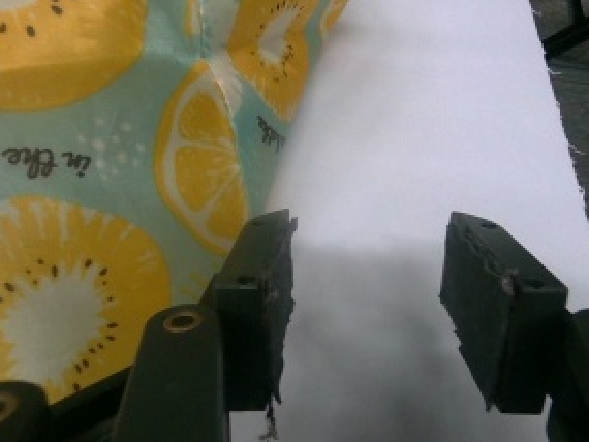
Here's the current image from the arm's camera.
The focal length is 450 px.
Taking the spot at <302, 207> as the closer one, how much farther is the spot at <323, 102> (centimeters)?
Answer: 3
Estimate the camera's range to the spot at <308, 317>. Give it in centimeters.
Answer: 12
What's the camera's distance to the spot at <308, 151> (centimeters)?
Answer: 15
Guess how far the spot at <199, 215> is from the lens. Give it in centimeters.
Answer: 10
Checking: how far is the spot at <308, 151> from the spot at <308, 317> (centimeters)?
Answer: 6
More than 19 cm between the camera and the spot at <96, 341>? Yes or no?
Answer: no
How far away from the viewer does the spot at <381, 29> sit (centimeters)?
Answer: 19
